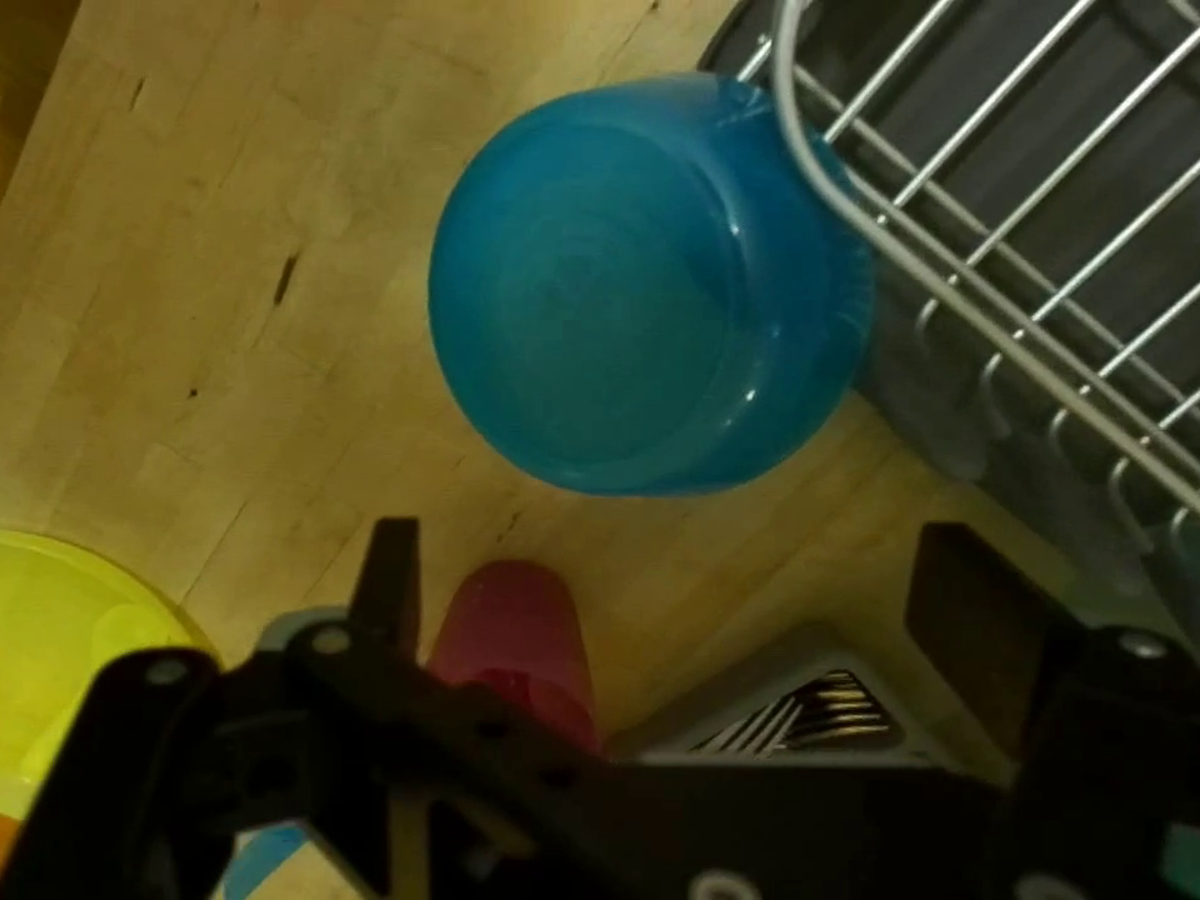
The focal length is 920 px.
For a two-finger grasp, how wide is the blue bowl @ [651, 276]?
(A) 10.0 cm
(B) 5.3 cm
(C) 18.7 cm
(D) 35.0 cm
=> A
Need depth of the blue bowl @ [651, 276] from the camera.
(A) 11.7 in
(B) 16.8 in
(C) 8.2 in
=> C
